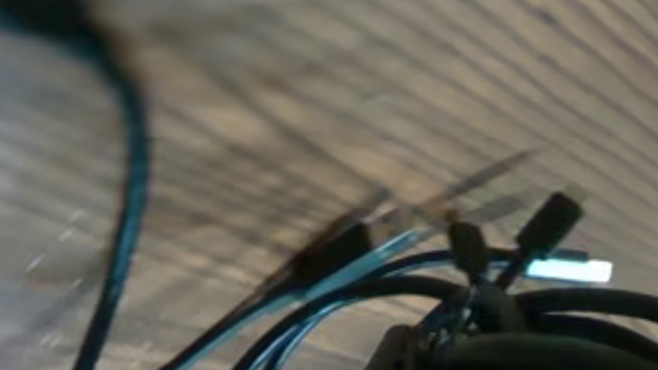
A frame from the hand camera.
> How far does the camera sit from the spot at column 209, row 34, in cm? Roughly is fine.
16
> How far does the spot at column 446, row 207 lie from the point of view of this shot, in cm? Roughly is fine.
24
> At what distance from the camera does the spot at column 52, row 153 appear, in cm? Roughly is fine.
17
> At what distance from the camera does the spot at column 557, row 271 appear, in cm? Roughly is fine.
30
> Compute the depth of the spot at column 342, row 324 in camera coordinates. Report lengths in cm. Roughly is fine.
26
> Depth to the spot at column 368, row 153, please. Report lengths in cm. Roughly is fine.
21
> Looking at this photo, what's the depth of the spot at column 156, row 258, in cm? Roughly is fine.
20
